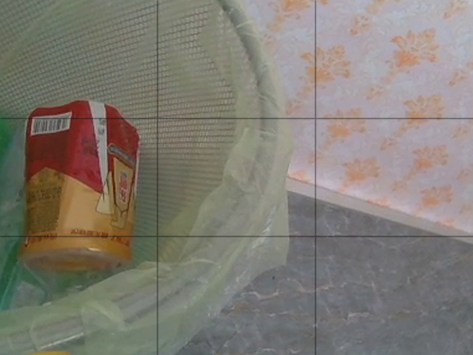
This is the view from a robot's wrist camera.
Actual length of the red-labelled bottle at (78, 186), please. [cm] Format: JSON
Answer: {"result_cm": 9.6}
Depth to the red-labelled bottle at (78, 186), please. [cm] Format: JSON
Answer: {"result_cm": 26.3}
